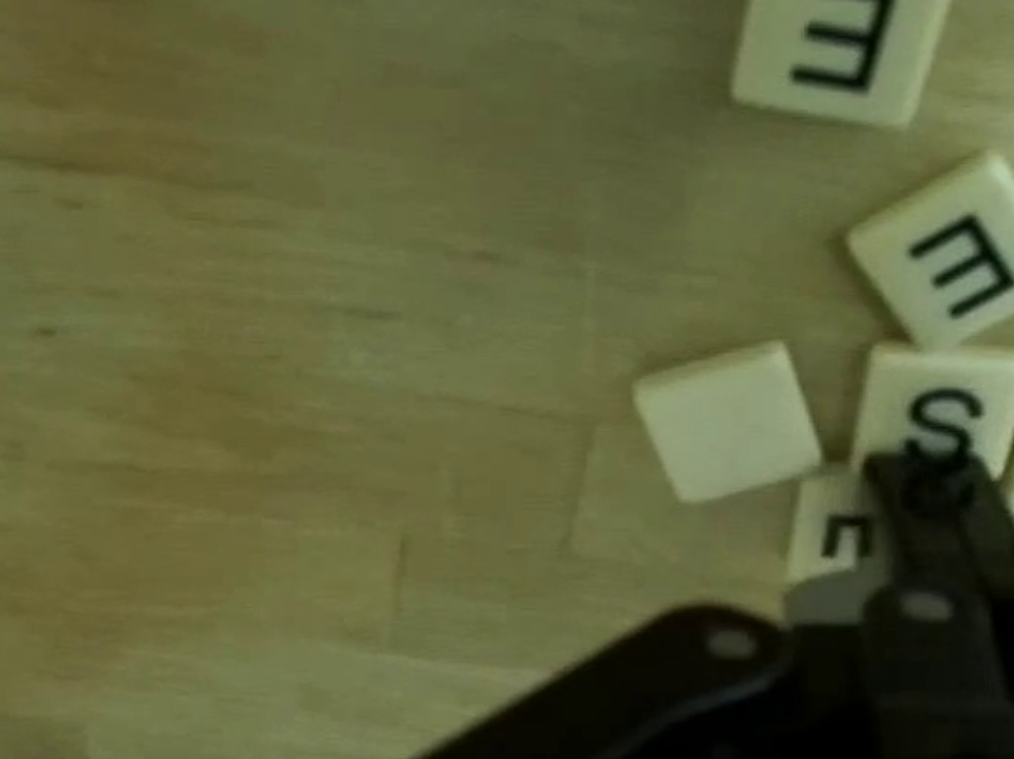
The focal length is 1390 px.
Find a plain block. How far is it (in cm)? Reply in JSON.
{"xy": [727, 421], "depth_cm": 16.6}
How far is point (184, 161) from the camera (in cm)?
14.7
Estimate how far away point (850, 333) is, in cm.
16.2
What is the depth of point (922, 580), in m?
0.133
